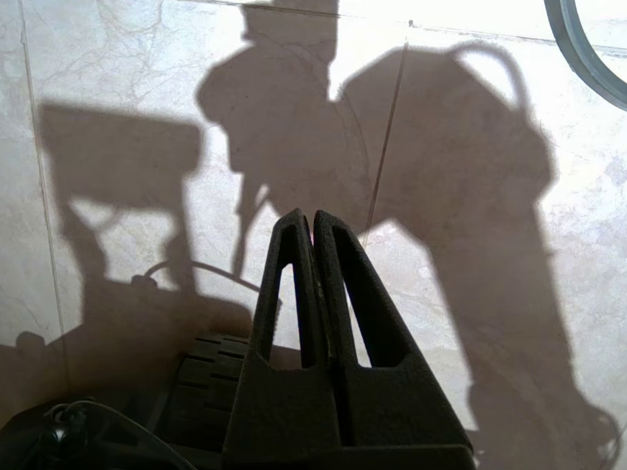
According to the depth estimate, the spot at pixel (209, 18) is 348 mm from the camera.
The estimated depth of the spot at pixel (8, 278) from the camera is 462 mm.
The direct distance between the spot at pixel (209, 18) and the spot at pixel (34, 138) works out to 193 mm.
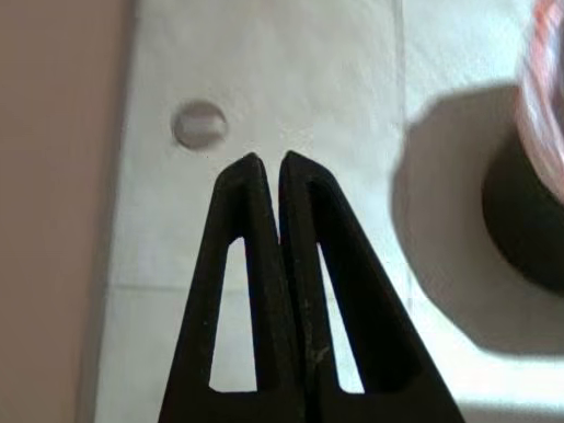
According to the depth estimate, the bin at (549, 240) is 646 mm from the camera.
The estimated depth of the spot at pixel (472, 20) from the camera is 839 mm.
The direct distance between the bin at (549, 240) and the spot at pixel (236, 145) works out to 324 mm.
